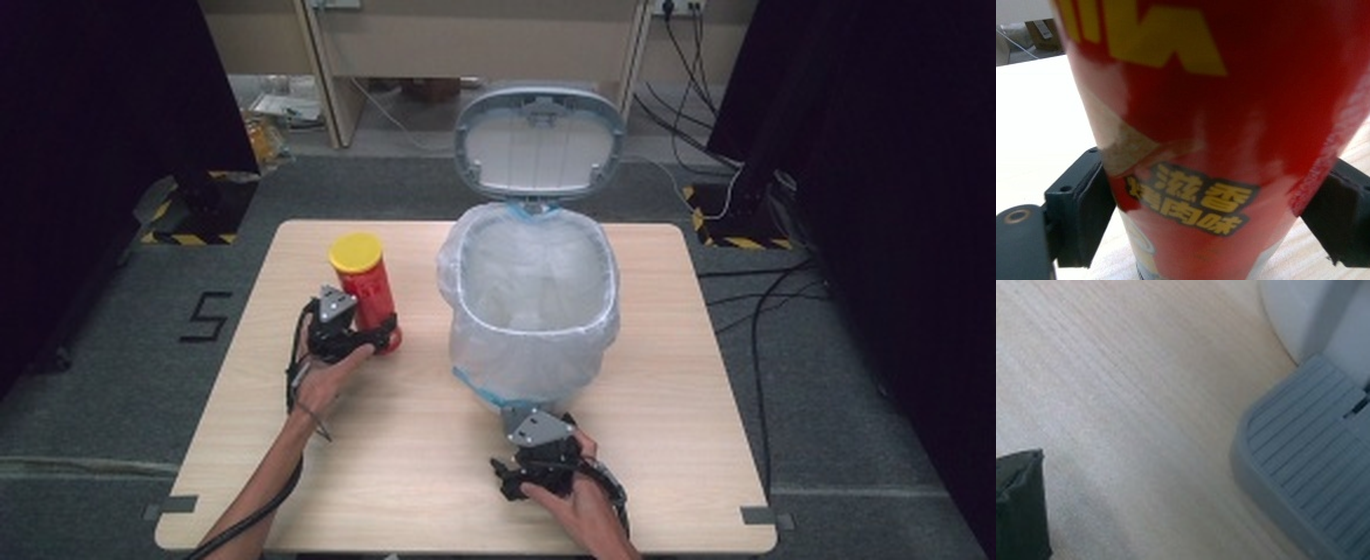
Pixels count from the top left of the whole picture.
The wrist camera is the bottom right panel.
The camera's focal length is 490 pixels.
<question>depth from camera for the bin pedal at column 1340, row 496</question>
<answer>11.1 cm</answer>
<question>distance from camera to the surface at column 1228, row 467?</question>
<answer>12.5 cm</answer>
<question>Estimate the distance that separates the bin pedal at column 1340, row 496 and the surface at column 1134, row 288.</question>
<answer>8.8 cm</answer>
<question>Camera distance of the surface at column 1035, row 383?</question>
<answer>13.1 cm</answer>
